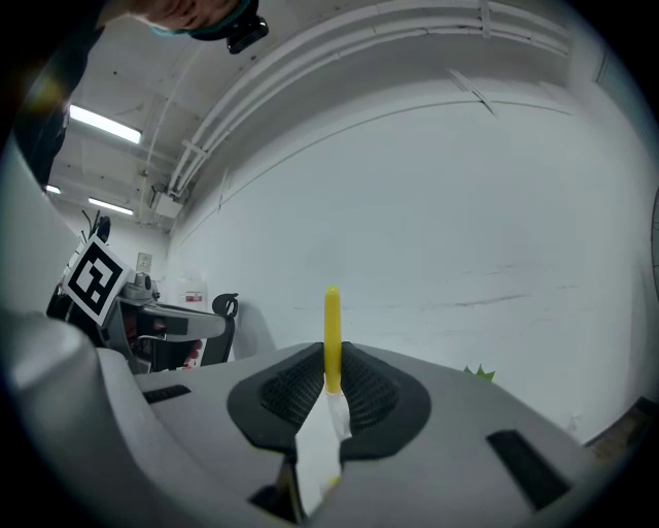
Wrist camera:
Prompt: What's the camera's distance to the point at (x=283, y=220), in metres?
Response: 0.972

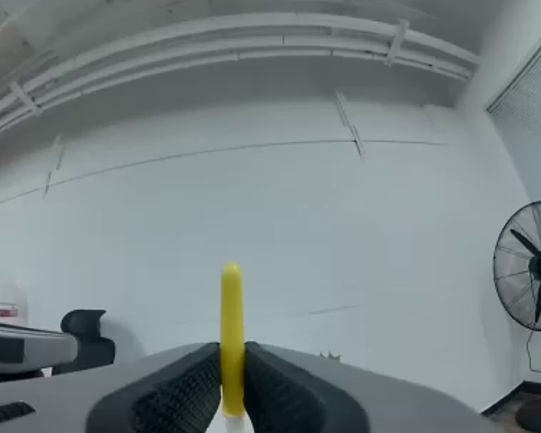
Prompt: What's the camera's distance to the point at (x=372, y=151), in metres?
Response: 1.576

